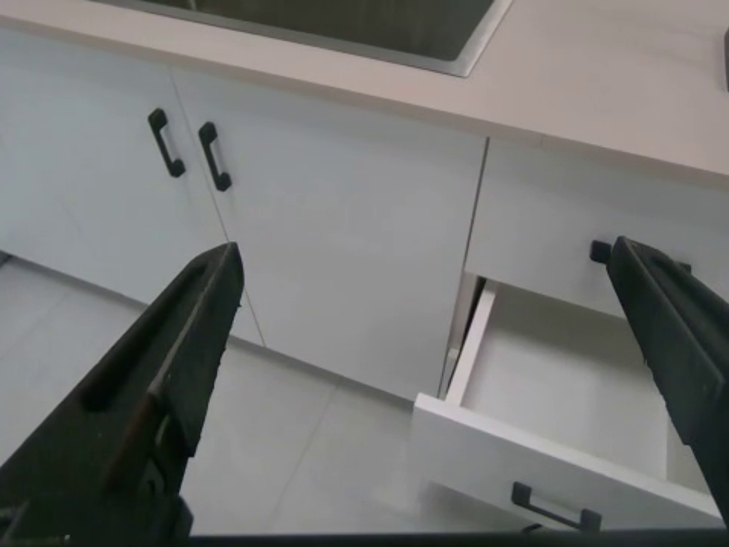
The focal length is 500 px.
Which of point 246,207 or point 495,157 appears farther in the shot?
point 246,207

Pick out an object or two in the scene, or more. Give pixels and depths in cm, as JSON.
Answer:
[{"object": "open white drawer", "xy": [561, 411], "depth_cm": 69.3}]

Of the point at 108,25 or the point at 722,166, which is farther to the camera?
the point at 108,25

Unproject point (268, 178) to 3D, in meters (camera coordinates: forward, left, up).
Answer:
(0.649, 0.125, 0.122)

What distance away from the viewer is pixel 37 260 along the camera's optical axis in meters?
1.147

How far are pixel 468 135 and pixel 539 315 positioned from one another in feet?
1.333

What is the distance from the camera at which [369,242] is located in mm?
664

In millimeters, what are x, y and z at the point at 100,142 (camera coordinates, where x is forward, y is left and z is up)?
(738, 381, 190)

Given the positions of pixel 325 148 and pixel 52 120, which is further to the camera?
pixel 52 120

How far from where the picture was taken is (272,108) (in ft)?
1.837

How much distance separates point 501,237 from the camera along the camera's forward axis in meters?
0.570

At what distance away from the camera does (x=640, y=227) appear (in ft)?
1.595

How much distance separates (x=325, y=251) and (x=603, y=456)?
472 millimetres

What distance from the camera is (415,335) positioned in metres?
0.786

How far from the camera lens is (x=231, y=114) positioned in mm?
593

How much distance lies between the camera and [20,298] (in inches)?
48.45

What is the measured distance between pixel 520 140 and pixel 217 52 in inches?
13.02

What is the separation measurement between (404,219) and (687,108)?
31.6cm
